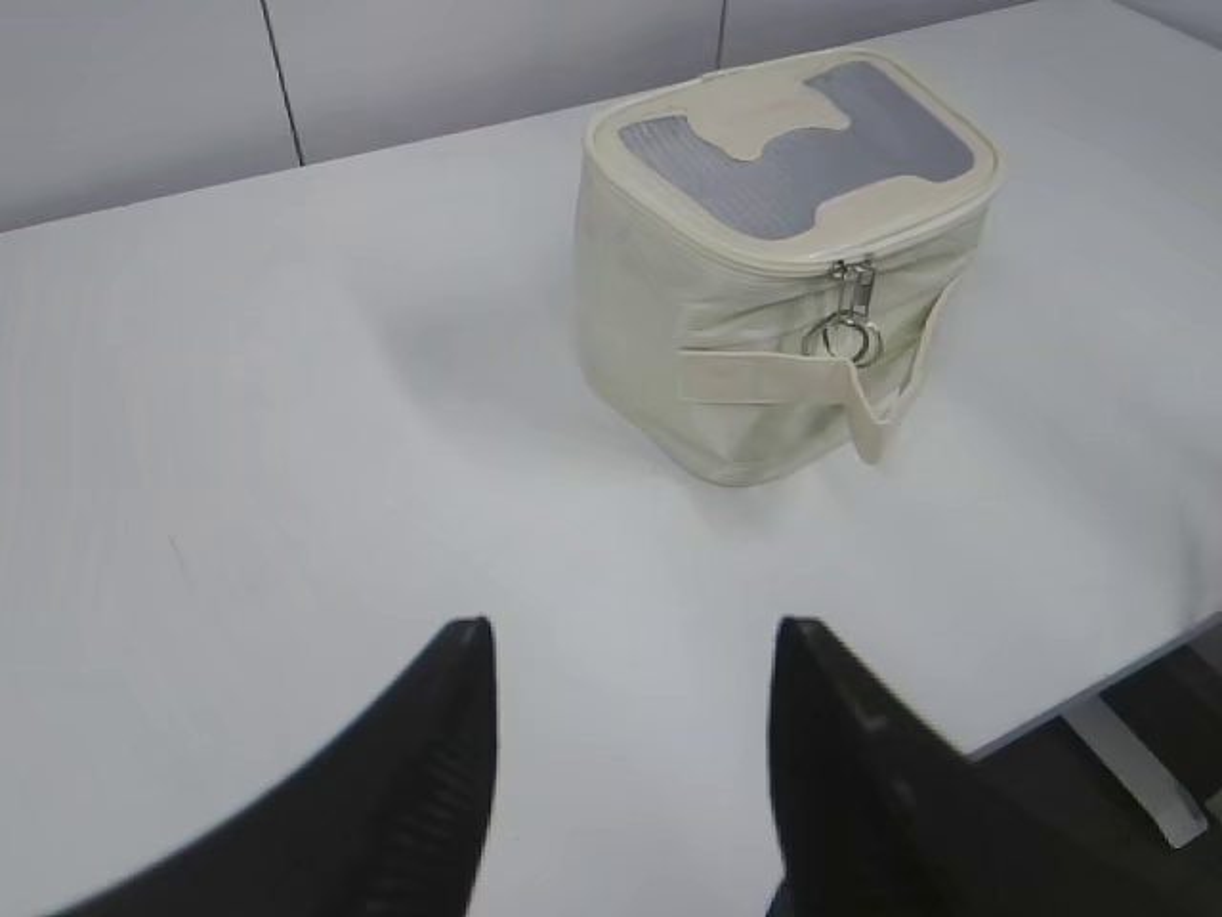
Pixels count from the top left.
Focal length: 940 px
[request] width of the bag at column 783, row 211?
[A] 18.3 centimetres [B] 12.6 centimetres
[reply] A
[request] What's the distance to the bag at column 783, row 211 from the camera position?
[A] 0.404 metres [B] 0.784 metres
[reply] A
